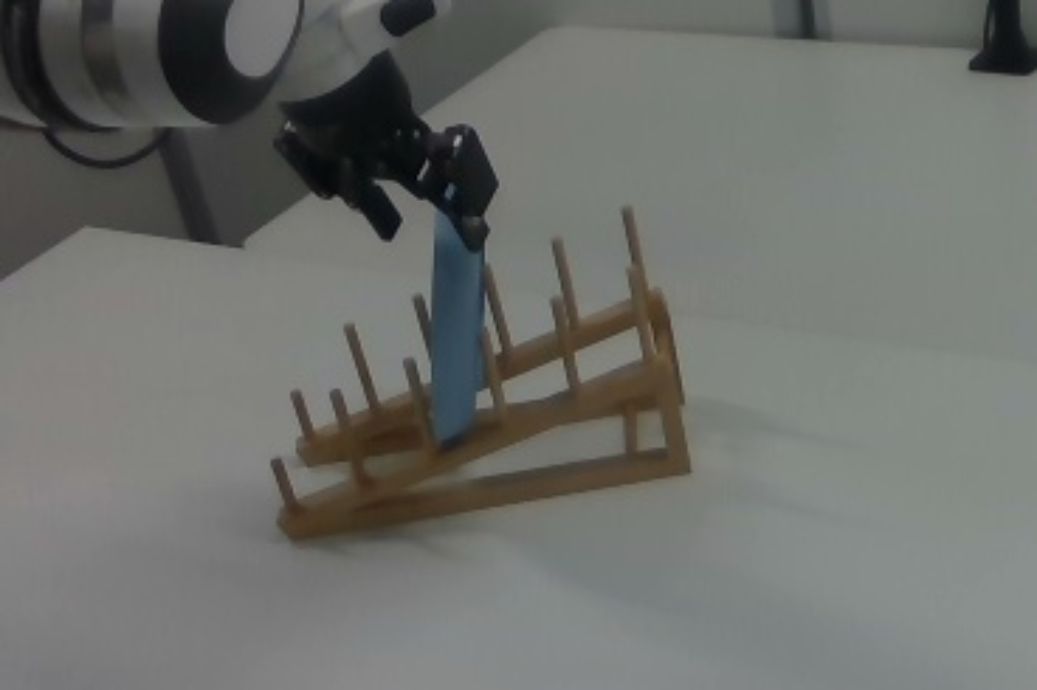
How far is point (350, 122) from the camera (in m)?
1.03
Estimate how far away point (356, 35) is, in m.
0.99
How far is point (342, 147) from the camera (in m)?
1.05
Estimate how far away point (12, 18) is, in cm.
88.1
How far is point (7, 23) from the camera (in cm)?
88.3
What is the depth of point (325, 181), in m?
1.14
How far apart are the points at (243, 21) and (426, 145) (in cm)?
20.3
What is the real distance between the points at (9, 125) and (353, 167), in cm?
21.9
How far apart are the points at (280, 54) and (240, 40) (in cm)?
3.0
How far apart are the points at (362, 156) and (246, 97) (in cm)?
19.6
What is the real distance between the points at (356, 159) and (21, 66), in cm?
24.2
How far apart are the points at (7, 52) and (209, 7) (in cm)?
11.6
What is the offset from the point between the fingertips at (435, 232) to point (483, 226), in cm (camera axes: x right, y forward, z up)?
3.7, -2.8, 0.1
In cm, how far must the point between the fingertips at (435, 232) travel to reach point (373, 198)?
4.7
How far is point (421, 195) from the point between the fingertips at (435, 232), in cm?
7.2
